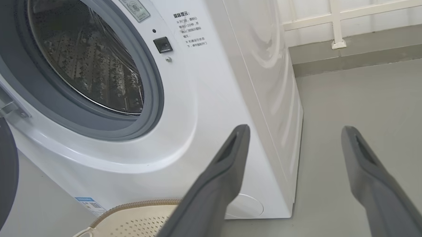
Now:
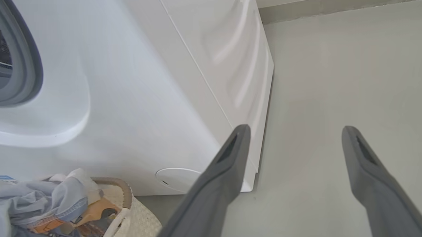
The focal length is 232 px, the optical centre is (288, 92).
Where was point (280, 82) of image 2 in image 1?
[309, 128]
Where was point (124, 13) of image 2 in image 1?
[235, 86]
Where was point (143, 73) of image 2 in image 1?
[235, 121]
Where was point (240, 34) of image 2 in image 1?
[283, 90]
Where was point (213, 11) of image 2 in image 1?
[270, 77]
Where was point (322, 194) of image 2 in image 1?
[350, 222]
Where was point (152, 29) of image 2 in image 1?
[246, 94]
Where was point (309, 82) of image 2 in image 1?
[334, 128]
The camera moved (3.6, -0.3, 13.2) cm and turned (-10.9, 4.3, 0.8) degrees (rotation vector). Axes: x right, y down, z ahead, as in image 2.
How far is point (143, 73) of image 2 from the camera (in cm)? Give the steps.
Same point in image 1: (235, 121)
Lens distortion: small
With the camera's turn undone = (235, 121) rotated by (10.9, -4.3, -0.8) degrees = (217, 78)
Parallax in x = 217 - 143 = 74 px
Pixels from centre = 217 - 288 = -71 px
Depth = (focal length * move right - pixels from centre * move ahead) / parallax = (232 * 3.6 - (-71) * 13.2) / 74 = (835.2 - (-937.2)) / 74 = 1772.4 / 74 = 24.0 cm
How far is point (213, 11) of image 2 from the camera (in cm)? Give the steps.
Same point in image 1: (270, 77)
Lens distortion: small
With the camera's turn undone = (270, 77) rotated by (10.9, -4.3, -0.8) degrees = (251, 32)
Parallax in x = 251 - 213 = 38 px
Pixels from centre = 251 - 288 = -37 px
Depth = (focal length * move right - pixels from centre * move ahead) / parallax = (232 * 3.6 - (-37) * 13.2) / 38 = (835.2 - (-488.4)) / 38 = 1323.6 / 38 = 34.8 cm
